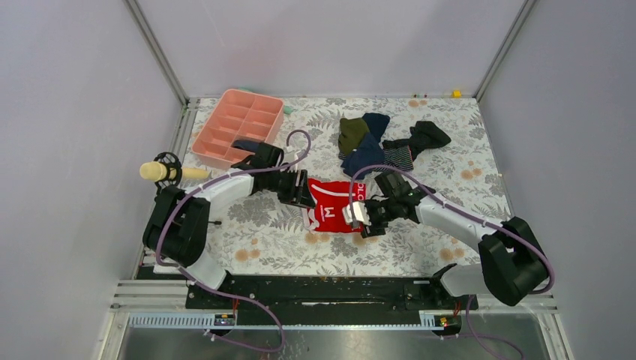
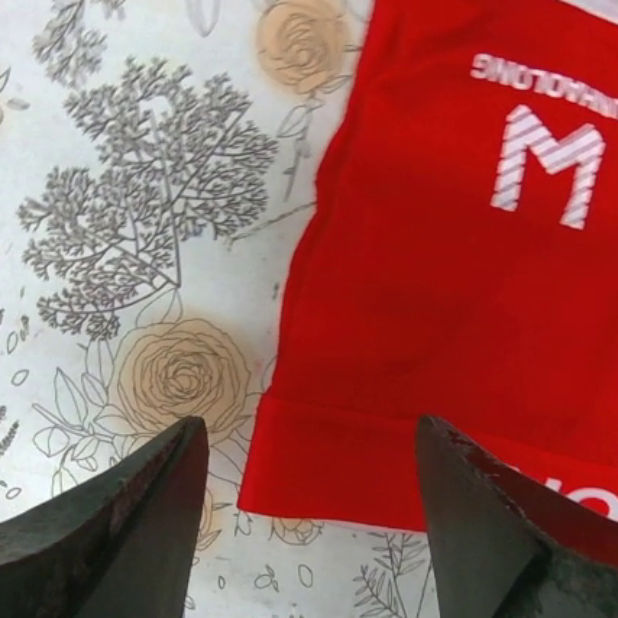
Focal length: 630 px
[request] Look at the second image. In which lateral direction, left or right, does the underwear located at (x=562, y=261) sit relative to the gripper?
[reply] right
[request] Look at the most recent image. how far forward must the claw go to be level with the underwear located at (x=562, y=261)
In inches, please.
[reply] 2.6
